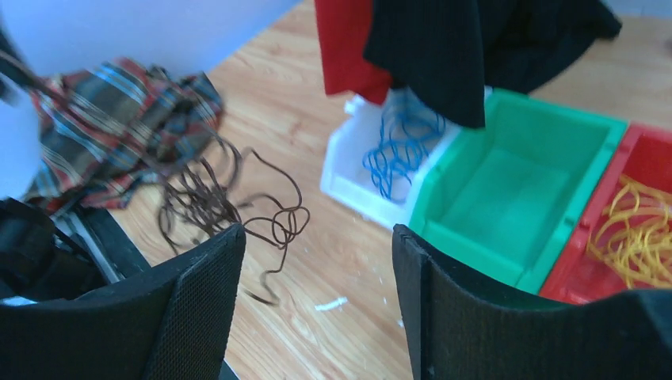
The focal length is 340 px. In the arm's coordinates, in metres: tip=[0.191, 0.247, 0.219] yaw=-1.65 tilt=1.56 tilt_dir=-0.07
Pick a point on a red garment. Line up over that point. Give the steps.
Red garment: pixel (344, 15)
Going straight down, the gripper lands at: (383, 354)
Offset right in the picture ≈ 0.013 m (measured in the arm's xy plane; from this camera angle, the point appears left of the landing spot)
Offset up in the picture ≈ 0.234 m
Picture right, in the arm's axes = (cos(yaw), sin(yaw)) = (cos(-1.65), sin(-1.65)) = (-0.079, -0.997)
Picture up, in the arm's axes = (-sin(yaw), cos(yaw)) = (0.997, -0.079)
Move = offset right × picture right + offset up × picture up = 0.013 × (-0.079, -0.997) + 0.234 × (0.997, -0.079) = (0.232, -0.031) m
Goal = tip + move = (0.191, 0.247) + (0.232, -0.031) = (0.423, 0.216) m
Length of the move = √(0.232² + (-0.031)²) = 0.234 m
Lined up to begin with (within 0.02 m)? 0.234 ≥ 0.02, so no
